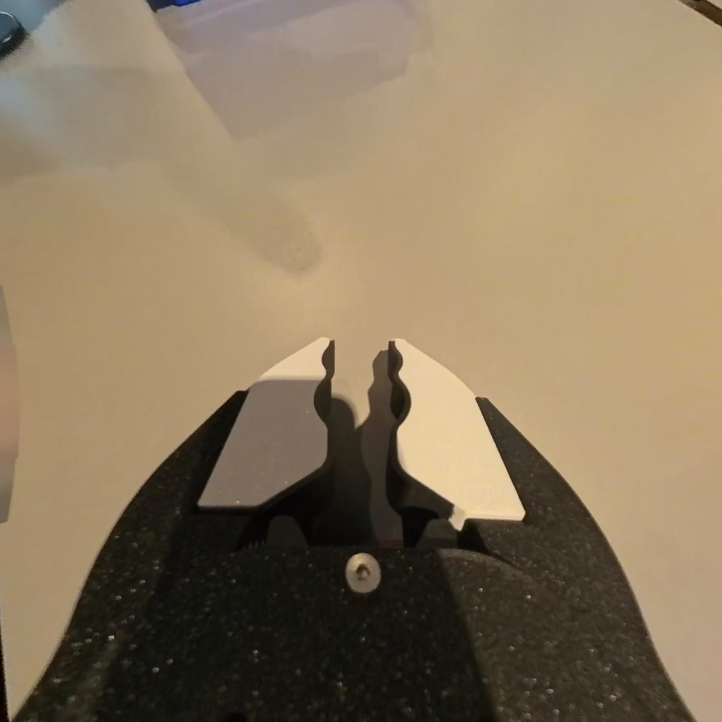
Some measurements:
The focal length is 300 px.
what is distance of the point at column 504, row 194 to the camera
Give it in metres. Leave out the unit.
0.197

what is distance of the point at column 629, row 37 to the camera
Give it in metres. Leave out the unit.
0.246

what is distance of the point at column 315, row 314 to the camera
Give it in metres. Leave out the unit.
0.173

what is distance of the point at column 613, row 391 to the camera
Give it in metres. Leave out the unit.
0.153

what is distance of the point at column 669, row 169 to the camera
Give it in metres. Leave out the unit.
0.199

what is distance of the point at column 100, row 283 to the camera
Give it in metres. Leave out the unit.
0.183

